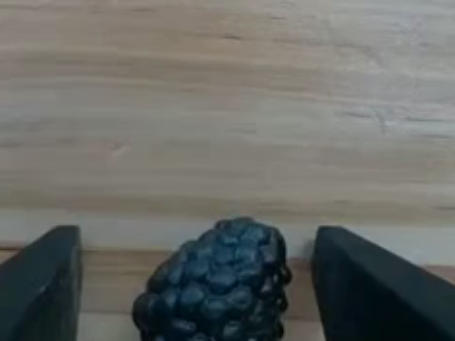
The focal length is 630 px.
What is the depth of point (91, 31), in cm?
10.3
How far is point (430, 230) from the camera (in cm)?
10.9
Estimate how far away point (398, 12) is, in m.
0.103
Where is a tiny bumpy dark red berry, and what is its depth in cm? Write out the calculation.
Position in the image: (211, 307)
Endpoints: (166, 260), (282, 335)
Apparent span = √((282 − 166)² + (335 − 260)²) = 138 px
Physical span ≈ 2.2 cm
Depth = focal length × physical span ÷ apparent span = 630 × 2.2 ÷ 138 = 10.0 cm
